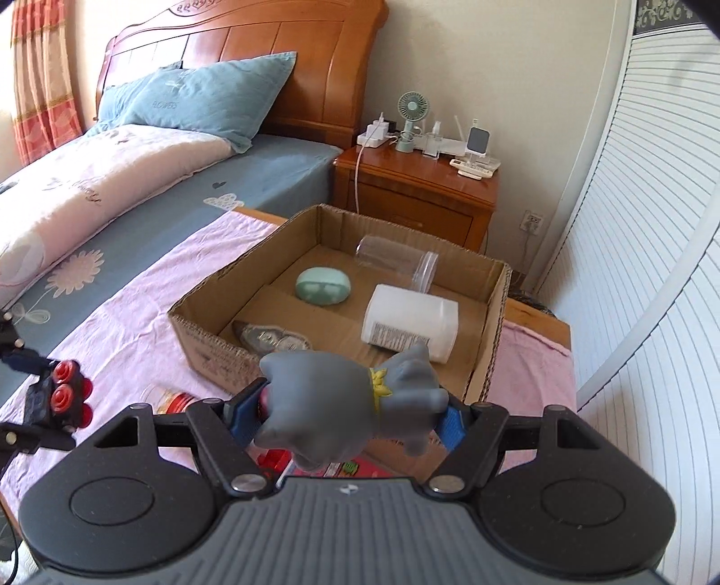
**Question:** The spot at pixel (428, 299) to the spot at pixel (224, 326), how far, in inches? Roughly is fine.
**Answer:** 8

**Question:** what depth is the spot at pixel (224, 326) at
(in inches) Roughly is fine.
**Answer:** 13

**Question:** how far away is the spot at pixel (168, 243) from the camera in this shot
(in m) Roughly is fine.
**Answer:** 0.59

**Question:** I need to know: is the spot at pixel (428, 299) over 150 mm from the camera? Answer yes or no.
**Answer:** yes

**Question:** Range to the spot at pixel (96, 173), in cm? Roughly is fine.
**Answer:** 59

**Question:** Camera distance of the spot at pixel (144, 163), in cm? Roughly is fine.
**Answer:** 67

